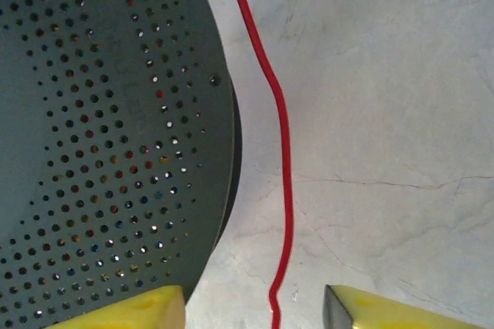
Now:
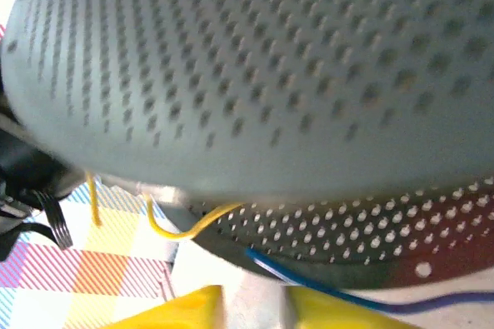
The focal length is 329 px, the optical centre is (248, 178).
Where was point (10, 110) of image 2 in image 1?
out of view
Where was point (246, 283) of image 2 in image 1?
hidden
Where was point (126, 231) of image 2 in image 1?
hidden
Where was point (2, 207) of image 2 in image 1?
out of view
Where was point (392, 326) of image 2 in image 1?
on the gripper
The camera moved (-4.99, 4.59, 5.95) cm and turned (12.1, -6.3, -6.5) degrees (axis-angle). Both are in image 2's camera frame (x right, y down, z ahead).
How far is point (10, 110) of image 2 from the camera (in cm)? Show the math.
Match in image 1: out of view, so can't triangulate
Estimated depth ≈ 13.0 cm
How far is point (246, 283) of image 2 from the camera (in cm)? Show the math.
Match in image 1: hidden, so can't triangulate
Estimated depth ≈ 34.8 cm
